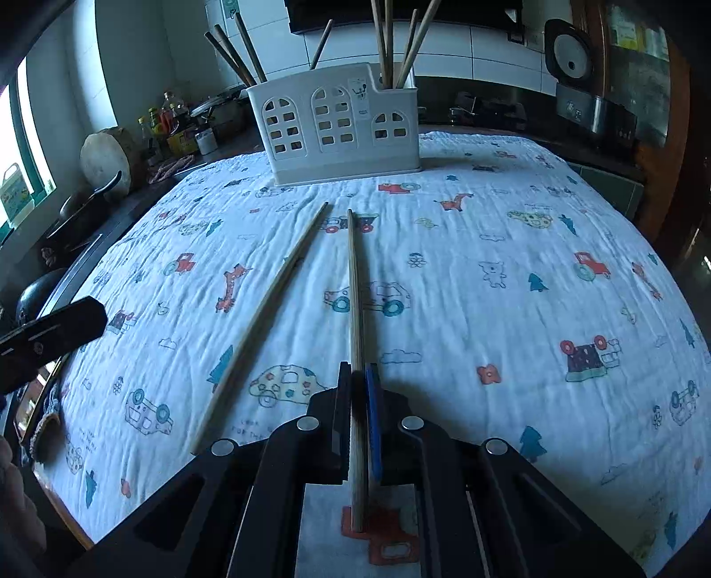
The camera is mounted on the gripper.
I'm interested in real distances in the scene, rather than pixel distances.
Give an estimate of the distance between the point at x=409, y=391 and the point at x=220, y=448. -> ~9.2 centimetres
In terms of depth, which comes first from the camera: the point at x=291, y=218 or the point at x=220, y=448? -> the point at x=220, y=448
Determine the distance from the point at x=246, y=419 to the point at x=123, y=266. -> ~31.7 centimetres
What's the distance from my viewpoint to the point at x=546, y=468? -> ~8.6 centimetres
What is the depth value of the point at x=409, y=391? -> ~12.8 centimetres
